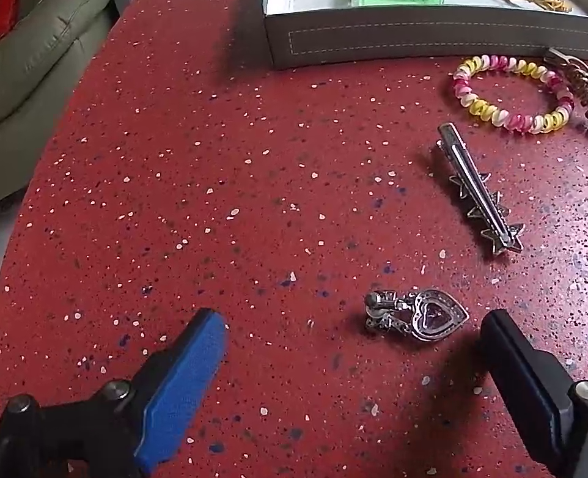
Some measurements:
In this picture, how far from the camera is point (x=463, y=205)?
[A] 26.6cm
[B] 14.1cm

B

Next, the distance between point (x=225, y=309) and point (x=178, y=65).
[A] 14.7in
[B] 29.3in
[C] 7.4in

C

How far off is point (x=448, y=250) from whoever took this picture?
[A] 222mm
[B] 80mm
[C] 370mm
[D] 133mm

D

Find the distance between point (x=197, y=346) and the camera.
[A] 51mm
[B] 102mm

B

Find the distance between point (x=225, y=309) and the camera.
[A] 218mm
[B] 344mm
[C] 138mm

C

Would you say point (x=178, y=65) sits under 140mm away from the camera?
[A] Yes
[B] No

B

